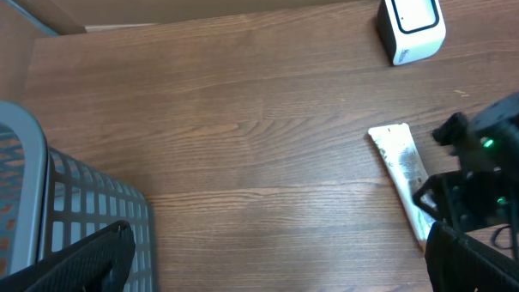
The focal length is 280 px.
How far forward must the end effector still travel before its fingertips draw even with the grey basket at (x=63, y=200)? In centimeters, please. 14.4cm
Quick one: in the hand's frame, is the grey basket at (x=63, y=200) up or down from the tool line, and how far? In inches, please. 4.0in down
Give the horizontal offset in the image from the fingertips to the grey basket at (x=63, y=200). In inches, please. 8.2in to the left
